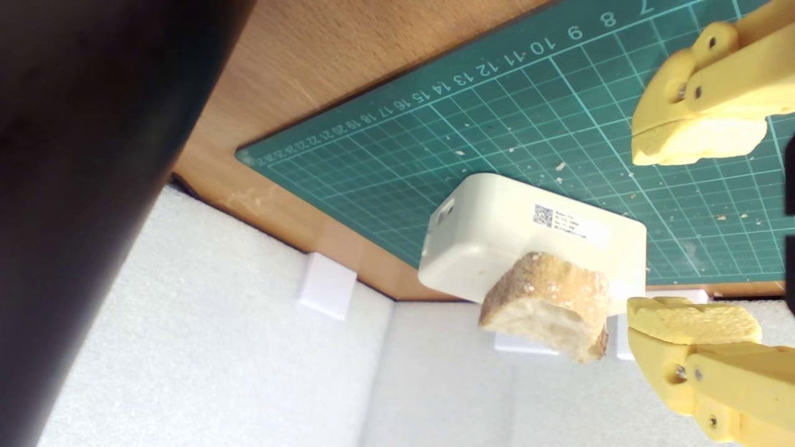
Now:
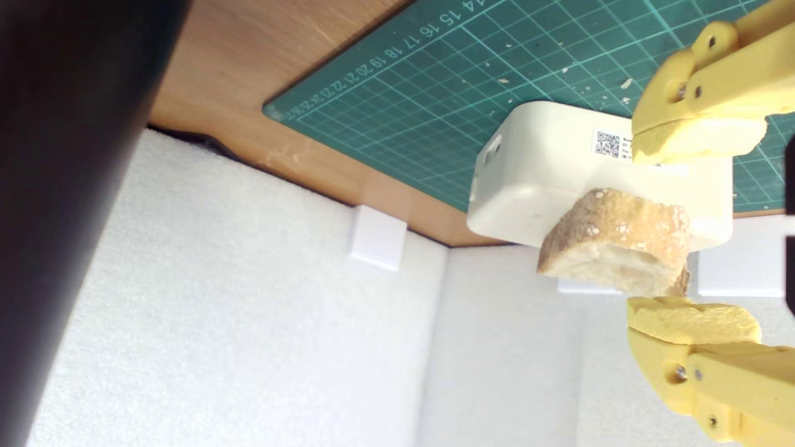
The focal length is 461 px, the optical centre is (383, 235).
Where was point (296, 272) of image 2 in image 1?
[243, 314]
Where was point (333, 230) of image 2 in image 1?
[284, 275]
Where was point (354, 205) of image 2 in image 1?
[307, 252]
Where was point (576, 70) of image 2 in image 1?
[520, 151]
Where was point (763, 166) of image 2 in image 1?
[672, 245]
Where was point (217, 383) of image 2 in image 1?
[149, 426]
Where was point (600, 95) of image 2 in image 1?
[539, 173]
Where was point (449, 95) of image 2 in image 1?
[412, 160]
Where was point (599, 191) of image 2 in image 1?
[535, 254]
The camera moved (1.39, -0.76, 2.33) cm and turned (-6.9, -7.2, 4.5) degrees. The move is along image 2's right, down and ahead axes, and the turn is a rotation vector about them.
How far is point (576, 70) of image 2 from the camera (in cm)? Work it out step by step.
Match in image 1: (520, 151)
Lens distortion: small
Corrected for the turn = (520, 151) rotated by (6.9, 7.2, -4.5) degrees = (582, 73)
Parallax in x = 582 - 576 = 6 px, too small to triangulate
Estimated depth ≈ 24.8 cm
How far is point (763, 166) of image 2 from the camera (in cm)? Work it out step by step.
Match in image 1: (672, 245)
Lens distortion: small
Corrected for the turn = (672, 245) rotated by (6.9, 7.2, -4.5) degrees = (761, 160)
Parallax in y = 160 - 166 = -6 px, too small to triangulate
Estimated depth ≈ 30.1 cm
